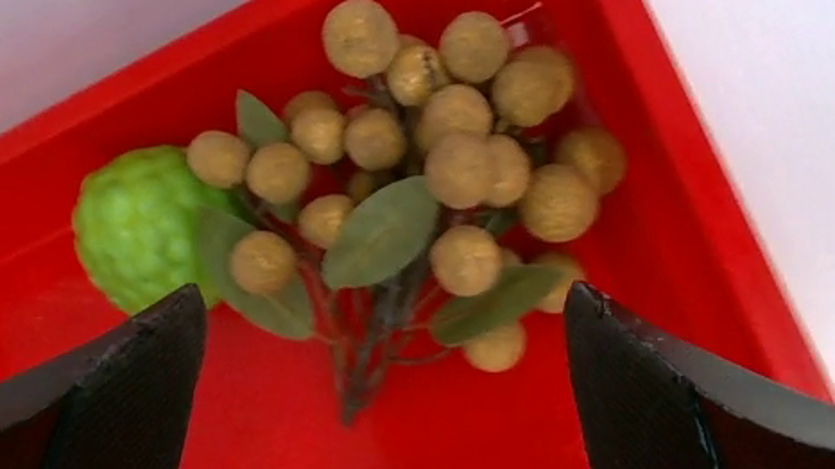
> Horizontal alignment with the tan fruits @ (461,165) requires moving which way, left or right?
right
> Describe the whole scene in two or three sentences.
A bunch of round tan fruits on thin stems with green leaves lies in a red container, beside a bright green, bumpy round object. The container rests on a pale surface, and two dark gripper fingers reach in from the lower corners.
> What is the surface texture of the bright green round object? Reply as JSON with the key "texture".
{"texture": "bumpy"}
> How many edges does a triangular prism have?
Nine edges
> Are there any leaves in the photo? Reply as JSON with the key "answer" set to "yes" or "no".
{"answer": "yes"}
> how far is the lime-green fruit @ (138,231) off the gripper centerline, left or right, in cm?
9.3 cm to the left
